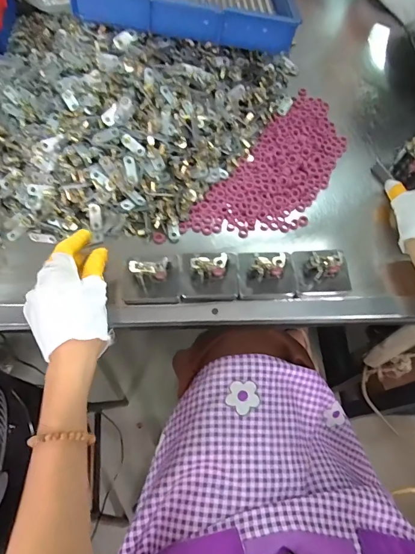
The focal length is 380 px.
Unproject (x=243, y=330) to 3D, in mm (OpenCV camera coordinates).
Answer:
(46, 68, 482)

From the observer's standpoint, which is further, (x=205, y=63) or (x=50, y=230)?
(x=205, y=63)

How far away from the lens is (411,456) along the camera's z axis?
108.4 cm

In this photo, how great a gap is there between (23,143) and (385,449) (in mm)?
1208

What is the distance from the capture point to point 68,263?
14.51 inches

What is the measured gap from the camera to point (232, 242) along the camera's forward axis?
18.85 inches

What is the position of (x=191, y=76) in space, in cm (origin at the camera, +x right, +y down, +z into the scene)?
(-2.1, -26.8, 51.0)

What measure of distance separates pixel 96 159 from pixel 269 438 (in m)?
0.381

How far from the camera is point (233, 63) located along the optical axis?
0.547 metres

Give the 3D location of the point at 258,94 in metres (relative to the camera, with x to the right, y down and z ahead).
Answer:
(0.075, -0.265, 0.555)

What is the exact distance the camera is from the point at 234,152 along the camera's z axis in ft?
1.681

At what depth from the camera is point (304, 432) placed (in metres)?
0.471

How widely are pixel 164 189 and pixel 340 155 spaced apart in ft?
0.832

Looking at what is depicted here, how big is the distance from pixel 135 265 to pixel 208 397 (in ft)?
0.574

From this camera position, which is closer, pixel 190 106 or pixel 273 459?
pixel 273 459

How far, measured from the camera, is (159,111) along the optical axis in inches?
18.85

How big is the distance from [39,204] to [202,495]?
1.260ft

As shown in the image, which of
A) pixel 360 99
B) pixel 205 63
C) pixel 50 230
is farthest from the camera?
pixel 360 99

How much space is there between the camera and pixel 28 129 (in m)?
0.483

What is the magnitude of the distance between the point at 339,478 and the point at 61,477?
1.071 feet

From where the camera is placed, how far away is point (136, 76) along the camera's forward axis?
0.488 m

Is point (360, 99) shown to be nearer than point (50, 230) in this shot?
No

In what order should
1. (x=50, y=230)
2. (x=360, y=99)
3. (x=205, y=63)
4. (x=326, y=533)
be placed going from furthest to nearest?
1. (x=360, y=99)
2. (x=205, y=63)
3. (x=50, y=230)
4. (x=326, y=533)
